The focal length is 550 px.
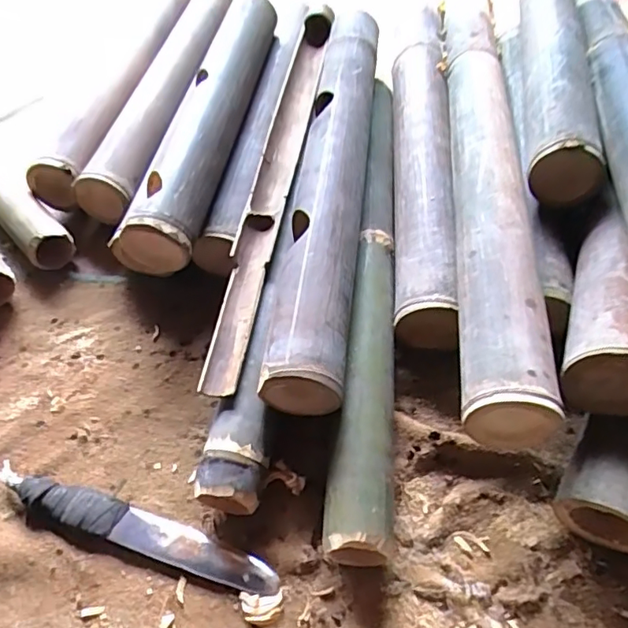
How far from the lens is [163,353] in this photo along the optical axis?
1.995 ft

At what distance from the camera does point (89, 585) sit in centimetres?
47.1

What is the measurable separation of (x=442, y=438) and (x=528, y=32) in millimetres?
573

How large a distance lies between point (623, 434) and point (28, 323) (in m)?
0.624

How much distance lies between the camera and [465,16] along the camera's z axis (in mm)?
870

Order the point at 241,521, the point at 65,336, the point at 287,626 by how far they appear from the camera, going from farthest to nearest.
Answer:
the point at 65,336 > the point at 241,521 > the point at 287,626

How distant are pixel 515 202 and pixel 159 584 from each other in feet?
1.579

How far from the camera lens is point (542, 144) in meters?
0.568

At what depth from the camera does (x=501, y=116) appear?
0.629 metres

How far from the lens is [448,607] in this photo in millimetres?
444

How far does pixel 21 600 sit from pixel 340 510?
287 mm

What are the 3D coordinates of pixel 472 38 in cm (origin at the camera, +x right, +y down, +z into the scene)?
(22.1, -38.4, 76.2)

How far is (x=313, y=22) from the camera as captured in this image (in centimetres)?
80.4

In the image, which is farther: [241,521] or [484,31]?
[484,31]

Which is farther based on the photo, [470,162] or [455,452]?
[470,162]

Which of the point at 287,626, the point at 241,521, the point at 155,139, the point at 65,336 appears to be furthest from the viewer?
the point at 155,139

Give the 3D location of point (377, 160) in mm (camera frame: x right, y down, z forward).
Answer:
(80, -195, 693)

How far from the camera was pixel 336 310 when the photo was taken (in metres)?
0.504

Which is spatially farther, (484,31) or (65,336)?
(484,31)

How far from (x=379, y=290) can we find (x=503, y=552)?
10.67 inches

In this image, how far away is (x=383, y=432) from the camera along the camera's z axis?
19.17 inches

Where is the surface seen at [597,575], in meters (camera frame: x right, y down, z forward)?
(0.235, 0.217, 0.453)

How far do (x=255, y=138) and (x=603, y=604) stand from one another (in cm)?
60.8
